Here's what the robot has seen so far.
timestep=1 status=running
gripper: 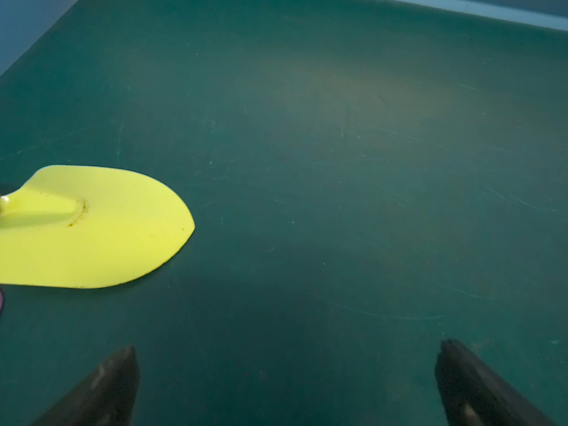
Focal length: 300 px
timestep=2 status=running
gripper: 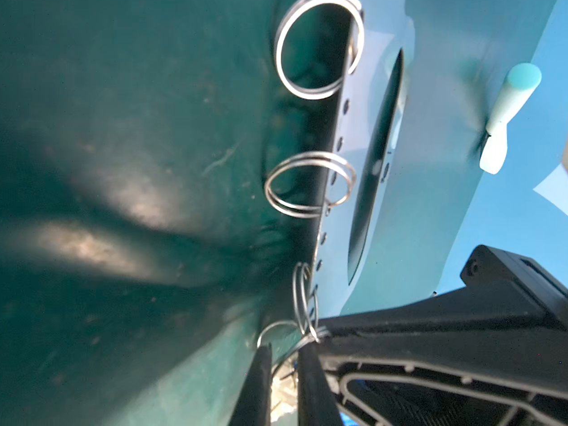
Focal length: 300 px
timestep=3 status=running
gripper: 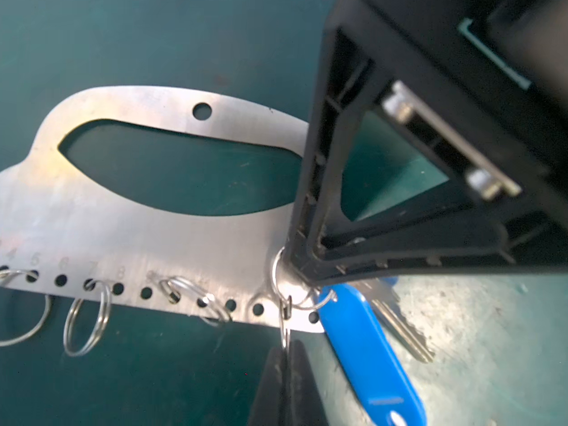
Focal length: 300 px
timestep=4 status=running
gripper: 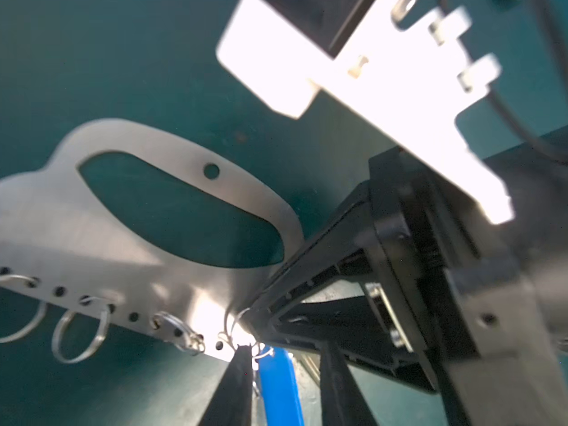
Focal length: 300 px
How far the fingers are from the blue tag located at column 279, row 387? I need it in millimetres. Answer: 51
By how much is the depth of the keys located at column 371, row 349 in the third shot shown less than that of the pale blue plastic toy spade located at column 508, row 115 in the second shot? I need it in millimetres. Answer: 200
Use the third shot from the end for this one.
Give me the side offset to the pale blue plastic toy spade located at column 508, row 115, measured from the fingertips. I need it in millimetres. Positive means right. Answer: 230
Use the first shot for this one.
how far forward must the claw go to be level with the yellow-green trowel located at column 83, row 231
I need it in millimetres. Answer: 83
